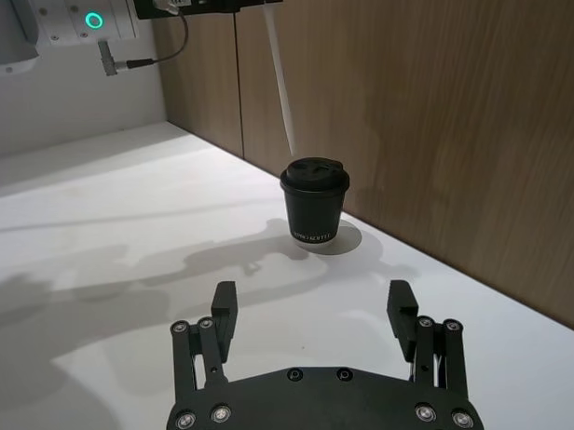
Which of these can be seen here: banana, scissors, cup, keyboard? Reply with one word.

Cup

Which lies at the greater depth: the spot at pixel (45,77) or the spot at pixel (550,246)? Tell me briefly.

The spot at pixel (45,77) is further away.

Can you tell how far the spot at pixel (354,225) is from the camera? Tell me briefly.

About 55.3 centimeters.

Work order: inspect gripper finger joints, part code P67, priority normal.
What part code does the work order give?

P67

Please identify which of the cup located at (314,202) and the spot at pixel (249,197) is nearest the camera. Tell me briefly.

It's the cup located at (314,202).

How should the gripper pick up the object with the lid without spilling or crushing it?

Grip its sides gently and keep it upright.

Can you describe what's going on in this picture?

A dark lidded takeaway cup stands on a white surface beside a wood-grain panel, with an open black gripper in the foreground. Part of some white equipment with a glowing ring and a short cable shows at the upper left, and soft shadows fall across the surface.

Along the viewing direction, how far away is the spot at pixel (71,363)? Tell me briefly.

The camera is 35.4 centimeters from the spot at pixel (71,363).

